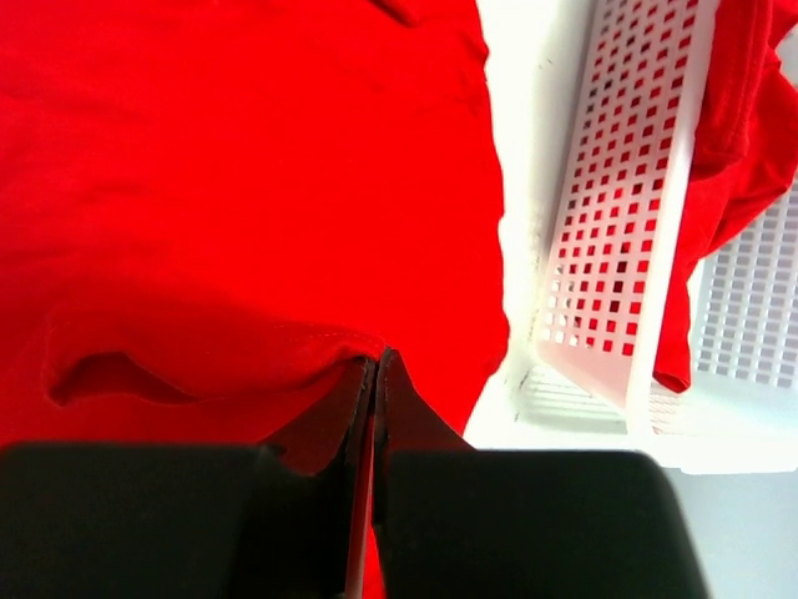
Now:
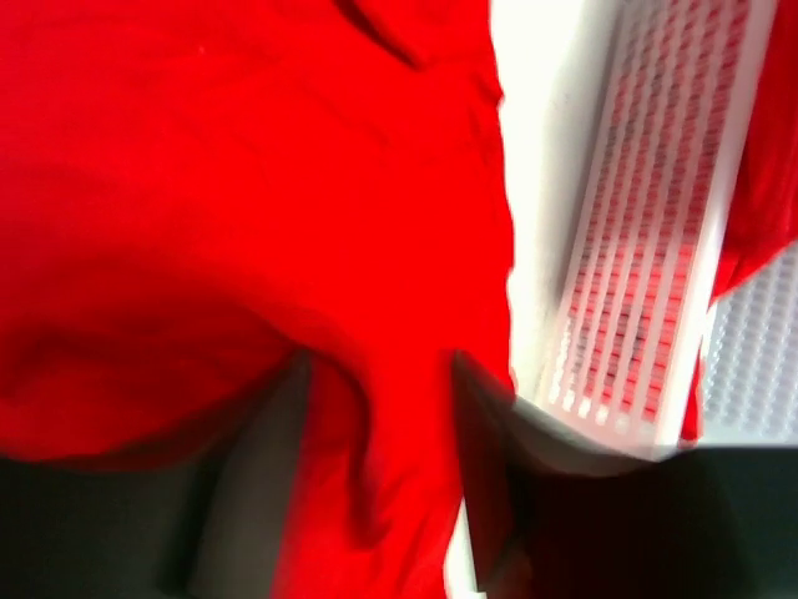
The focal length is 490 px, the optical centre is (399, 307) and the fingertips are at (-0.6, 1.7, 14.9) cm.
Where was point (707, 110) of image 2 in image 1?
[674, 53]
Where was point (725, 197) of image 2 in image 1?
[690, 127]
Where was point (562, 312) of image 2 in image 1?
[552, 258]
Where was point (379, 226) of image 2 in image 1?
[377, 168]
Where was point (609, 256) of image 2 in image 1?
[592, 199]
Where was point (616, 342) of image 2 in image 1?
[600, 274]
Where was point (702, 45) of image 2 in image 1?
out of view
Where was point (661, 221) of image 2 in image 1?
[637, 158]
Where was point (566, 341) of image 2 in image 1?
[556, 282]
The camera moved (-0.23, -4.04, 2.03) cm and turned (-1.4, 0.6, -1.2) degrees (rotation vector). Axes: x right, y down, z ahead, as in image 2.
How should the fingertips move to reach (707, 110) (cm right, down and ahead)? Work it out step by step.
Match in image 1: (674, 53)
Lens distortion: small
Corrected for the turn = (674, 53) rotated by (1.4, -0.6, 1.2) degrees = (676, 45)
Shift in y = 45 - 110 = -65 px
Pixels from centre = 45 - 307 = -262 px
Depth = (focal length * move down - pixels from centre * move ahead) / shift = (490 * (-4.04) - (-262) * 2.03) / (-65) = (-1979.6 - (-531.86)) / (-65) = -1447.74 / (-65) = 22.3 cm
Right of the camera ≈ 14.2 cm
Down from the camera ≈ -9.1 cm
From the fingertips = (right, down, depth) - fingertips = (14.2, -9.1, 22.3) - (-0.6, 1.7, 14.9) = (14.8, -10.8, 7.4) cm
Is that point where the fingertips would close? no
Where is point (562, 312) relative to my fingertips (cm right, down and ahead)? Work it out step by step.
Match in image 1: (552, 258)
Lens distortion: small
Corrected for the turn = (552, 258) rotated by (1.4, -0.6, 1.2) degrees = (548, 249)
Shift in y = 249 - 312 = -63 px
Pixels from centre = 249 - 307 = -58 px
Depth = (focal length * move down - pixels from centre * move ahead) / shift = (490 * (-4.04) - (-58) * 2.03) / (-63) = (-1979.6 - (-117.74)) / (-63) = -1861.86 / (-63) = 29.6 cm
Right of the camera = (x - centre x) * depth / focal length = (562 - 399) * 29.6 / 490 = 9.8 cm
Down from the camera = (y - centre y) * depth / focal length = (312 - 307) * 29.6 / 490 = 0.3 cm
From the fingertips = (right, down, depth) - fingertips = (9.8, 0.3, 29.6) - (-0.6, 1.7, 14.9) = (10.4, -1.4, 14.7) cm
Is that point where the fingertips would close? no
